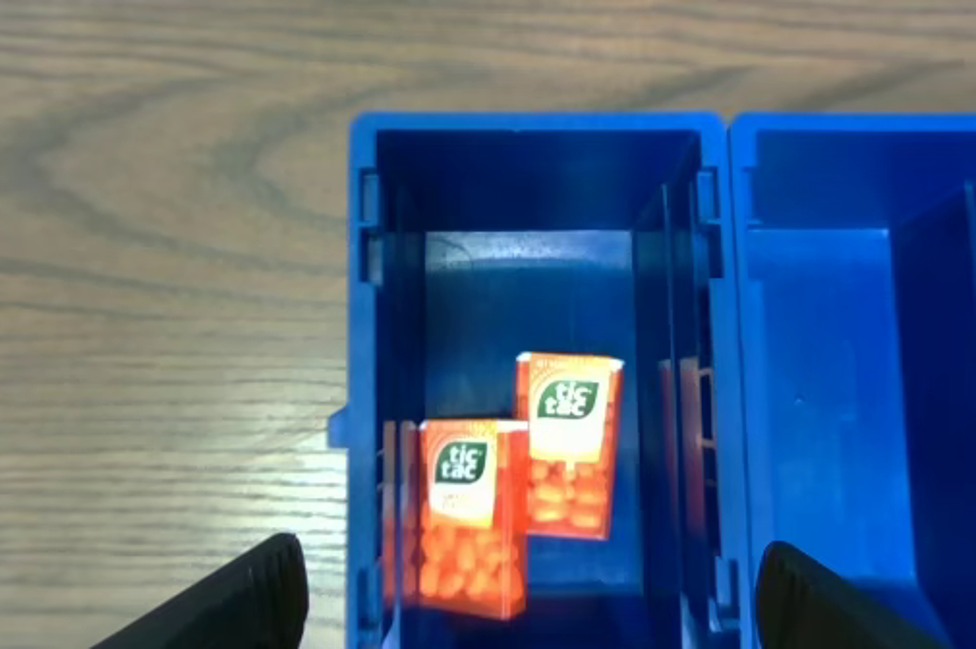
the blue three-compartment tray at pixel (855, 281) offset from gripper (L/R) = 0.120 metres right
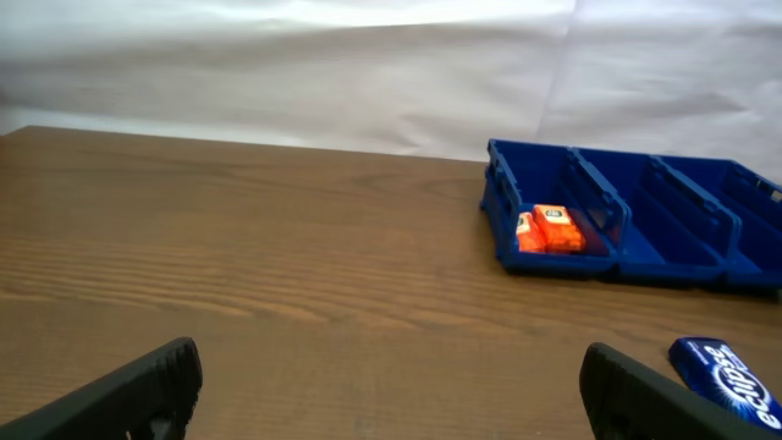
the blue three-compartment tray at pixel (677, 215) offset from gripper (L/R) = 0.292 metres right
